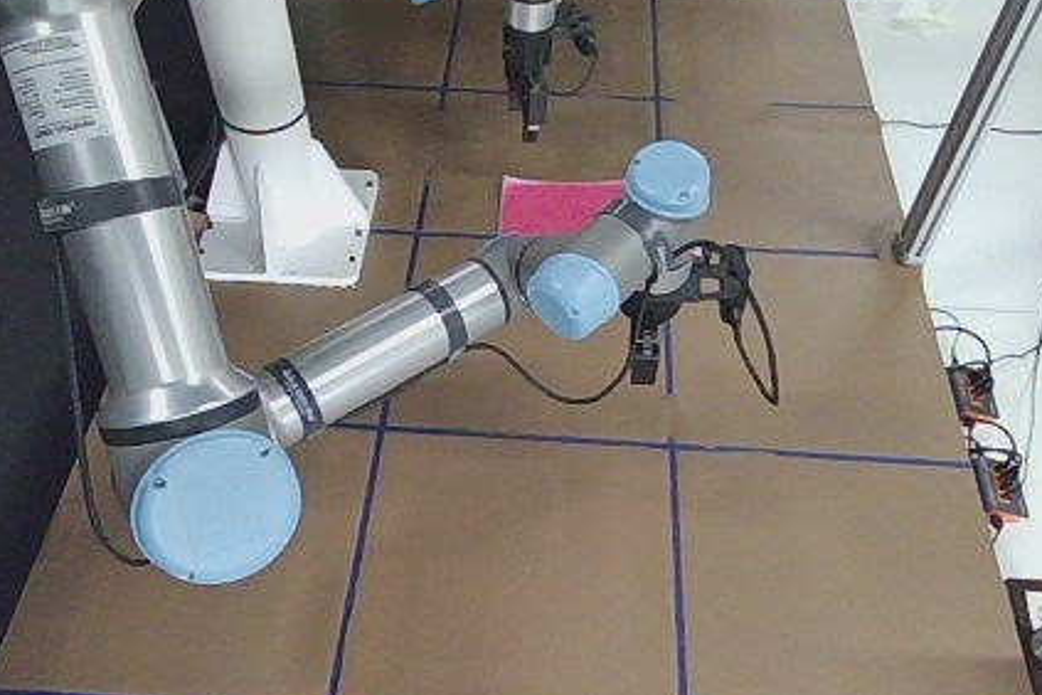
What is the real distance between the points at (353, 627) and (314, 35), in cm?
128.4
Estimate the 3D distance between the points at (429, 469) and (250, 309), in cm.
40.6
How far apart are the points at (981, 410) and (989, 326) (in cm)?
21.4
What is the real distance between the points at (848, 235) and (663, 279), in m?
0.730
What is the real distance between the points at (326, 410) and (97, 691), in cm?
47.6
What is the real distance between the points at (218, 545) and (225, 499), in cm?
3.5
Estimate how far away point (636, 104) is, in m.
1.687
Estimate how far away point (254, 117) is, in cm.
124.6
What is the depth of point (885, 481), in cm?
120.3
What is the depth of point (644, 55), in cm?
177.7
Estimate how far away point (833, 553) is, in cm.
114.6
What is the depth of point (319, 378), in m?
0.823
